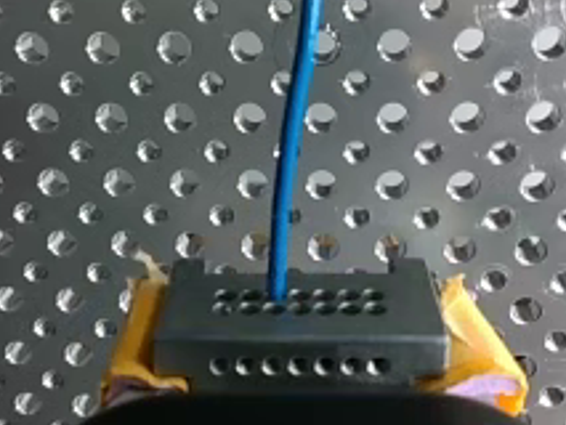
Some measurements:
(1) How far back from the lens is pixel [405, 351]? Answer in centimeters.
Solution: 10.7
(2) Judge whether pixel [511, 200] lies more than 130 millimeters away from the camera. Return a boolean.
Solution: true
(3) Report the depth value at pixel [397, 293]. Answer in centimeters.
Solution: 11.7
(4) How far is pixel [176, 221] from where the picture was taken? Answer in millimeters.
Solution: 239
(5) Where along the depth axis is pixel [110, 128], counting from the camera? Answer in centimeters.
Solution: 23.0
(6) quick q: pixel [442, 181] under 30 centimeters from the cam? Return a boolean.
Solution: true
